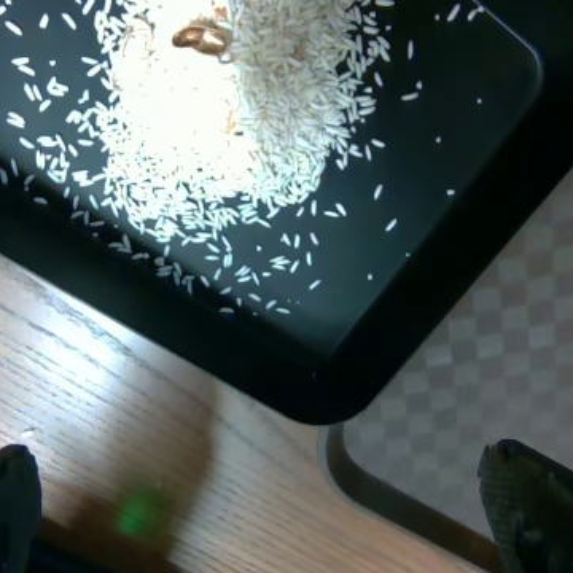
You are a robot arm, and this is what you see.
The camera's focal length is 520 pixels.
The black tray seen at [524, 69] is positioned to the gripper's right.
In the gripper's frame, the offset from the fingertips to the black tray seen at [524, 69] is 10.8 cm to the right, 6.0 cm up and 15.4 cm forward.
